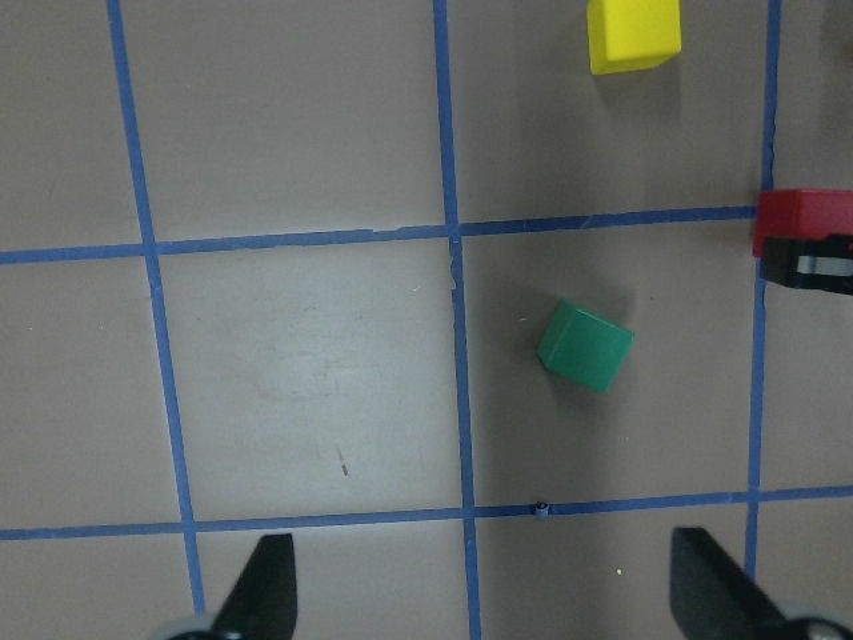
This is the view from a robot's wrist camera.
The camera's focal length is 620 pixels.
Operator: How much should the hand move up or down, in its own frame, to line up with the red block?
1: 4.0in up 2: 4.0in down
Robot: 1: 4.0in up
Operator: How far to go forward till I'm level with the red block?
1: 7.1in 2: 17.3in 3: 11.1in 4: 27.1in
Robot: 3: 11.1in
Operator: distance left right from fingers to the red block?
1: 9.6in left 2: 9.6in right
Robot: 2: 9.6in right
